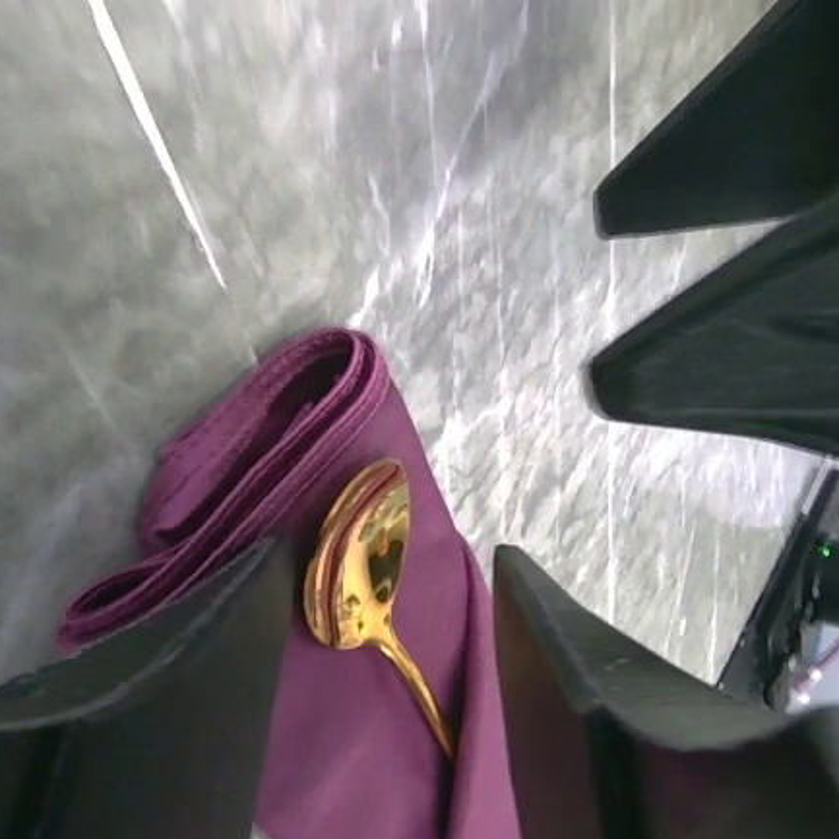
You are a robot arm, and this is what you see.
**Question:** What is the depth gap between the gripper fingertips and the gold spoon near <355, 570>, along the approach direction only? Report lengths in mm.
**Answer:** 5

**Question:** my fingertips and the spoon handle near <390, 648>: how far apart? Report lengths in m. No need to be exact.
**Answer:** 0.05

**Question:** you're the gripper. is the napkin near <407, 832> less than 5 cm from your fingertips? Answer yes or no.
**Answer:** no

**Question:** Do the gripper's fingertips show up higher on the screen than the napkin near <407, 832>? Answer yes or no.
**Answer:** yes

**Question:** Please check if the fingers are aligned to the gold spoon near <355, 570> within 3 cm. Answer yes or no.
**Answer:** yes

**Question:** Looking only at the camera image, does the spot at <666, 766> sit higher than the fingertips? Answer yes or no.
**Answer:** no

